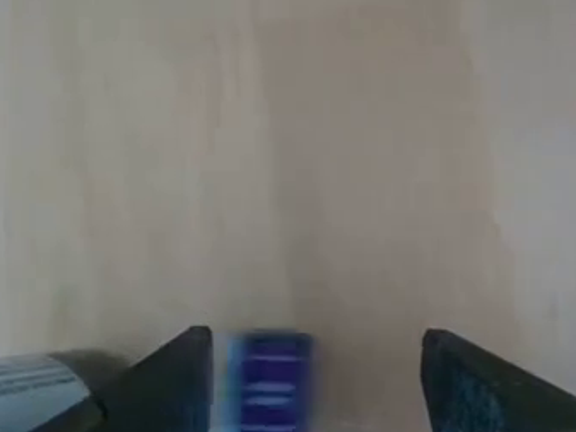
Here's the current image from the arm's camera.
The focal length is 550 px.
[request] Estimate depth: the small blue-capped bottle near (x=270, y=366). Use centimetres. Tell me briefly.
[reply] About 9.5 cm.
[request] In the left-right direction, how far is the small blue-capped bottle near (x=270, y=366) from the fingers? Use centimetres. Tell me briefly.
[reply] Best guess: 1.0 cm left.
